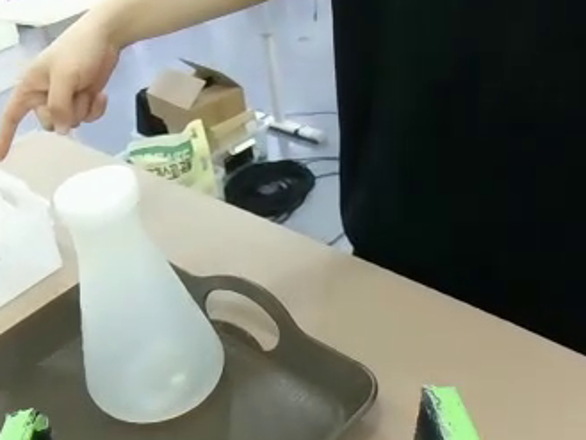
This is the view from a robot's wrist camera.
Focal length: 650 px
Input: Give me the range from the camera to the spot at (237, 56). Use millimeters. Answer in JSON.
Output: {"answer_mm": 3719}
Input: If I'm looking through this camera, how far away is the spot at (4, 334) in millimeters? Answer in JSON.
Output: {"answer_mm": 487}
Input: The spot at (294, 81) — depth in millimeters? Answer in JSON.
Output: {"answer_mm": 3230}
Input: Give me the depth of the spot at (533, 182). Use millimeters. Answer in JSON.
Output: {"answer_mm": 455}
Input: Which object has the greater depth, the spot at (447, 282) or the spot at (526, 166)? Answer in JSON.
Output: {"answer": "spot at (447, 282)"}
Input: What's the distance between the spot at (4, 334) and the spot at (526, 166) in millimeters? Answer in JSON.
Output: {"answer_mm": 428}
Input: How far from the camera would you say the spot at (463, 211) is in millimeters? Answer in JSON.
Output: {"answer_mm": 506}
